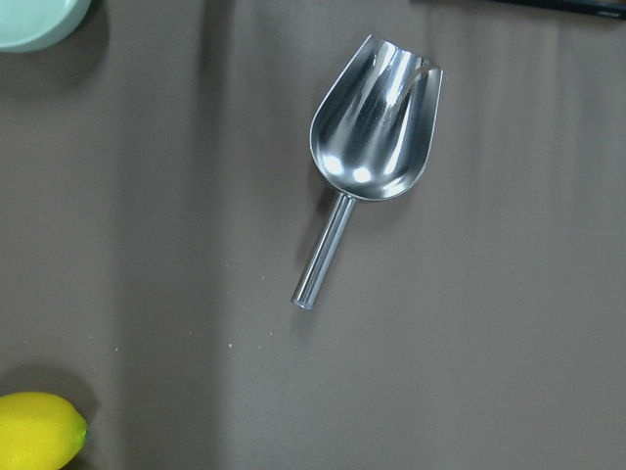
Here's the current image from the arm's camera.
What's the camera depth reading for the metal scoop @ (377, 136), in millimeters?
Its depth is about 371 millimetres.
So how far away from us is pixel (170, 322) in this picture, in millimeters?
The depth is 391 millimetres.
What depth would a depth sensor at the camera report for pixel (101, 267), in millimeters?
387 millimetres.
